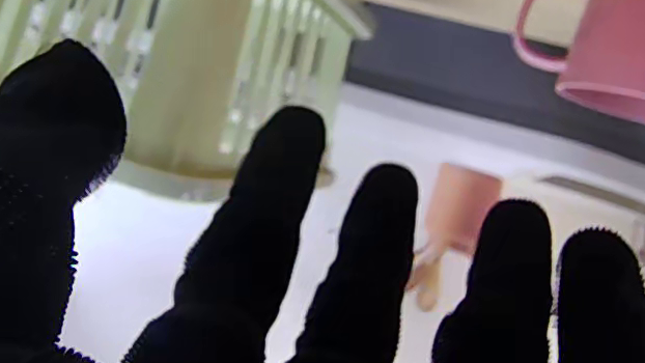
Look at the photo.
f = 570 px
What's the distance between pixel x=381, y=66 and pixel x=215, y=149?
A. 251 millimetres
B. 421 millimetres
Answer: B
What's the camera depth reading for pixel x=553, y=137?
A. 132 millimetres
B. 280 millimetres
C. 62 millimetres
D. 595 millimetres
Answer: D
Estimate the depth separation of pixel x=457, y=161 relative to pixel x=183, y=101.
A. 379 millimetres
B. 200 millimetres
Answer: A
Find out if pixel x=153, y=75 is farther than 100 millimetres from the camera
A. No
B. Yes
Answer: B
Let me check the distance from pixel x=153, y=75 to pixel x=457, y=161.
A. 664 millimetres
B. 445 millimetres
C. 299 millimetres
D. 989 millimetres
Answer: B
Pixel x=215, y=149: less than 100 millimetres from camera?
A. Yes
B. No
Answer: B
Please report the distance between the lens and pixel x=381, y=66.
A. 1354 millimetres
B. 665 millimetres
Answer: B
